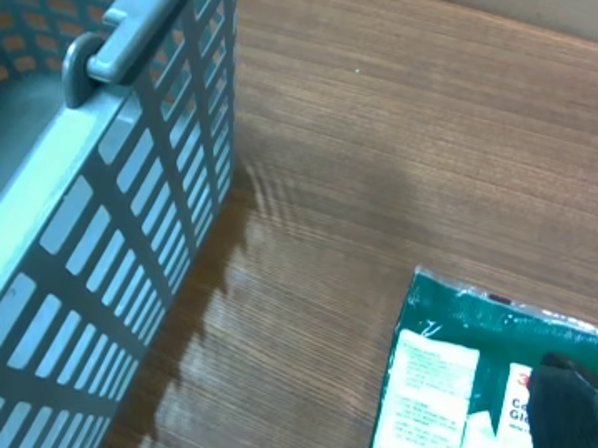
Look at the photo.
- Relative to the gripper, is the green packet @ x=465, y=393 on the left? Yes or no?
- No.
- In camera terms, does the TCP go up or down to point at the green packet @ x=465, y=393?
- Down, in the image.
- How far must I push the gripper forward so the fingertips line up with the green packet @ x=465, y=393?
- 182 mm more.
